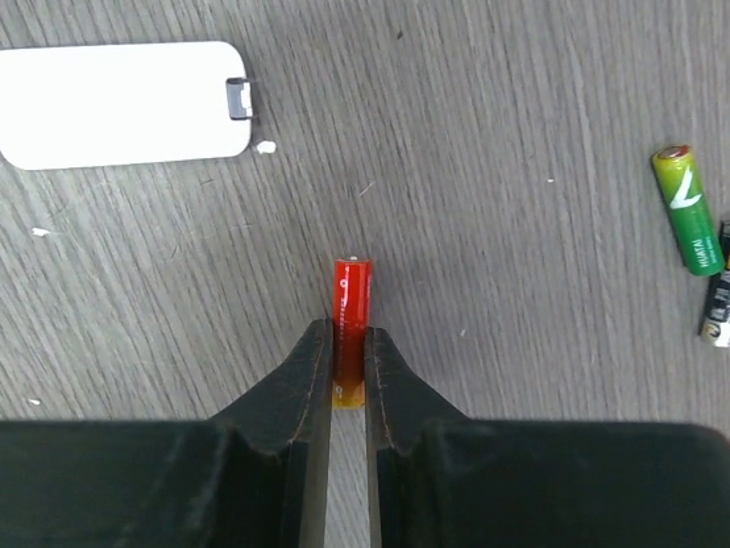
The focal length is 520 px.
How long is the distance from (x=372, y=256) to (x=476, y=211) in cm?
3.3

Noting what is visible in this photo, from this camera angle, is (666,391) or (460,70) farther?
(666,391)

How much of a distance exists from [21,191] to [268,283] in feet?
0.216

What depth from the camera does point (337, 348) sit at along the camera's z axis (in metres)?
0.140

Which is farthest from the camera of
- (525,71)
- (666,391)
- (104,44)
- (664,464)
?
(666,391)

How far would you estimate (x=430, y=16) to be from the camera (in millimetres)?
134

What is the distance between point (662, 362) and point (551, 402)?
43mm

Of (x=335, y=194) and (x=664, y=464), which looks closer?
(x=664, y=464)

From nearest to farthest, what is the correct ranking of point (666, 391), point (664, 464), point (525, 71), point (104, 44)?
point (664, 464), point (104, 44), point (525, 71), point (666, 391)

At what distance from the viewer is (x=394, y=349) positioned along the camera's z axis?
11.9cm

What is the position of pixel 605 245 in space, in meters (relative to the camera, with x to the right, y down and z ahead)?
(0.076, -0.009, 0.163)

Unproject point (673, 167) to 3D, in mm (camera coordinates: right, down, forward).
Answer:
(90, -31, 150)

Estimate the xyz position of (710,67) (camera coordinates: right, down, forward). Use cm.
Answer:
(10.3, -6.1, 15.3)

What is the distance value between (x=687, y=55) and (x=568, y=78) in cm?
3.8

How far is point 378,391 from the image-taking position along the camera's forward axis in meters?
0.092

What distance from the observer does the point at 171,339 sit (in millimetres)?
145

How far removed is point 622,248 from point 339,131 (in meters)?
0.098

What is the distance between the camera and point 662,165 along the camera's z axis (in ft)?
0.499

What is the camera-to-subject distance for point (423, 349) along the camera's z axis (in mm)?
161

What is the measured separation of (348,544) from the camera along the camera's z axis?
6.97 inches

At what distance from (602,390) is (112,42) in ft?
0.596

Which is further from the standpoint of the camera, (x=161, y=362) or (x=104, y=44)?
(x=161, y=362)

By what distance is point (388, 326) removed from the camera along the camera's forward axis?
0.513ft
